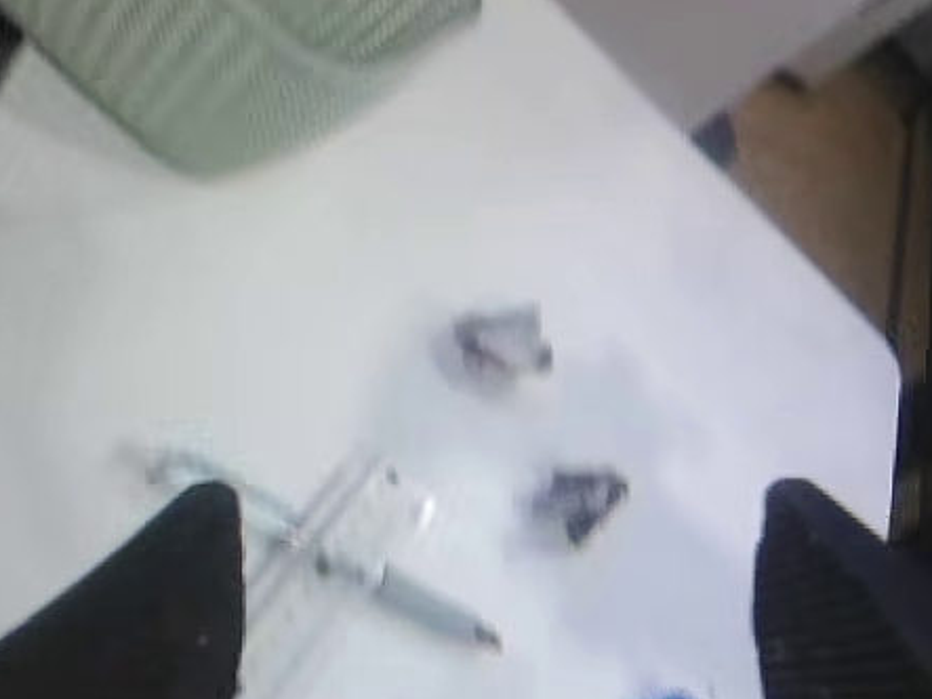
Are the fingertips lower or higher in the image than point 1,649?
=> higher
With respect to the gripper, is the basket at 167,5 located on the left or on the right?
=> left
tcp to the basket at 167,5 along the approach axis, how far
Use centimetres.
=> 25.6
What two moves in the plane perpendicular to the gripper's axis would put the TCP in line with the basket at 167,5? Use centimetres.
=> 11.0 left and 3.4 up
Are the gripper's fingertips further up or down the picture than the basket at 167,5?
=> down
